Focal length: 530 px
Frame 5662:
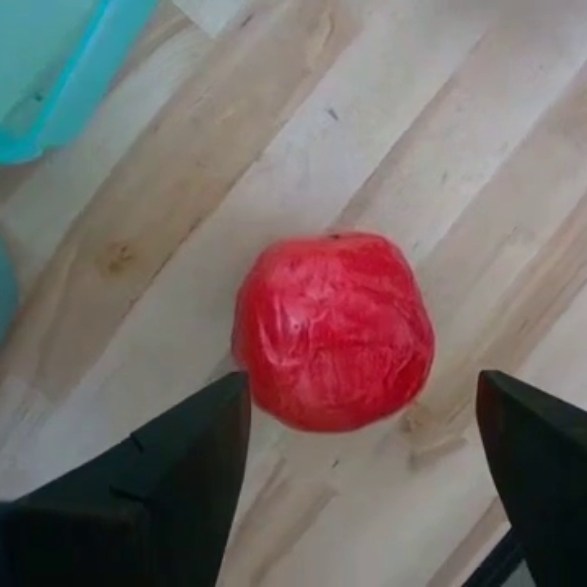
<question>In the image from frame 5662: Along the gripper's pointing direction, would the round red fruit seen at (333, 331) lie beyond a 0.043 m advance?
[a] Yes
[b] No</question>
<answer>a</answer>
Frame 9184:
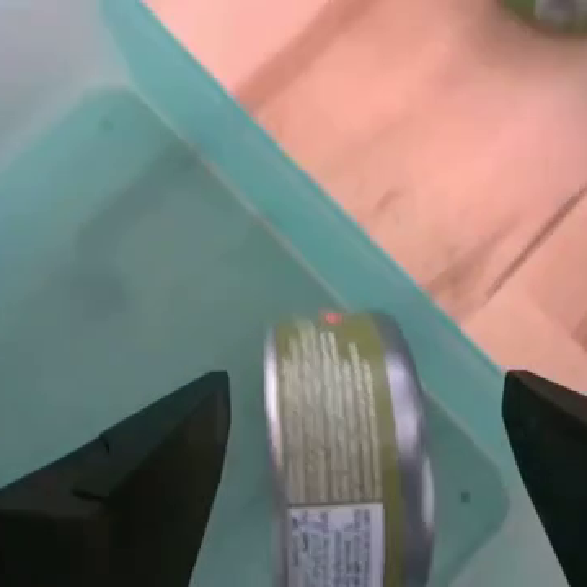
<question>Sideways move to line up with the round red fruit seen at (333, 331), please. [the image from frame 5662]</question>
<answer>Left by 0.006 m.</answer>
